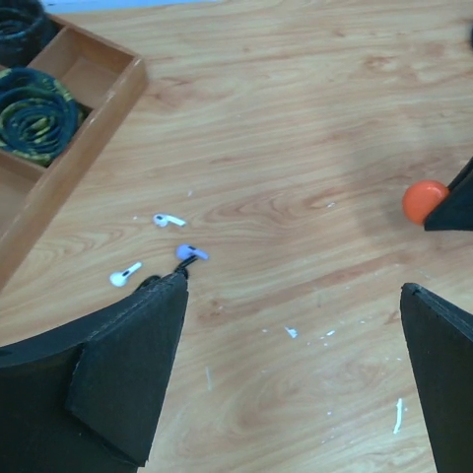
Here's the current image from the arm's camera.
how far is the hand from the white earbud at 119,278 at the finger tips
[A] 56.9 cm [B] 28.4 cm
[B] 28.4 cm

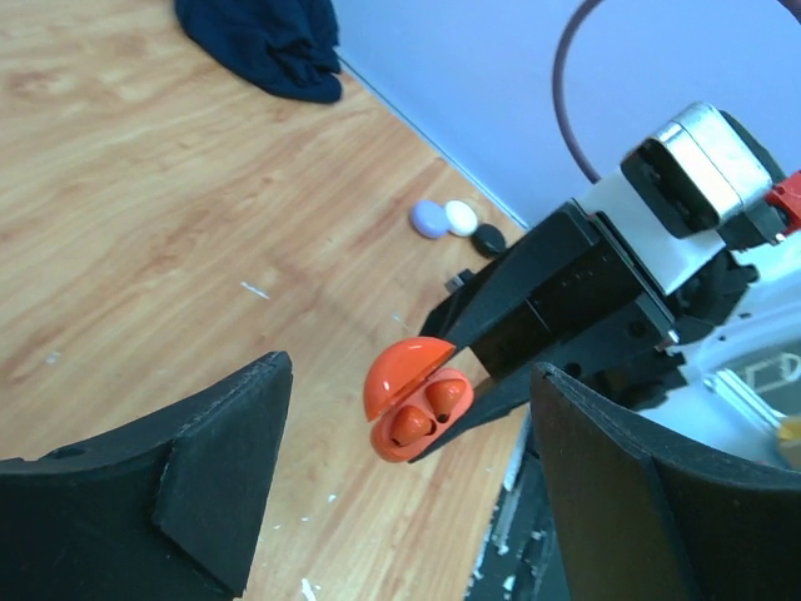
how far is the hand from the orange charging case at 416,400 at the finger tips
[A] 10.9 cm [B] 5.2 cm
[B] 5.2 cm

